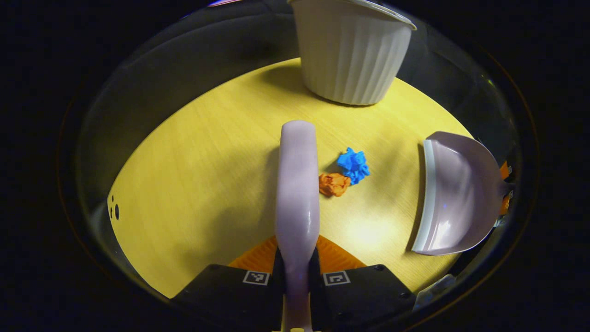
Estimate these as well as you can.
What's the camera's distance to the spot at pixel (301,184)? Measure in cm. Maybe 11.2 centimeters.
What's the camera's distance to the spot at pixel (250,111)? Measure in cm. Maybe 22.5 centimeters.
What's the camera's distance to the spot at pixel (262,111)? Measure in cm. Maybe 22.4 centimeters.
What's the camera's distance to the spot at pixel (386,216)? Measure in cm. Maybe 16.0 centimeters.
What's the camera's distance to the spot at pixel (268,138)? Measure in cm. Maybe 20.7 centimeters.
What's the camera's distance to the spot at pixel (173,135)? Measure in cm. Maybe 21.5 centimeters.
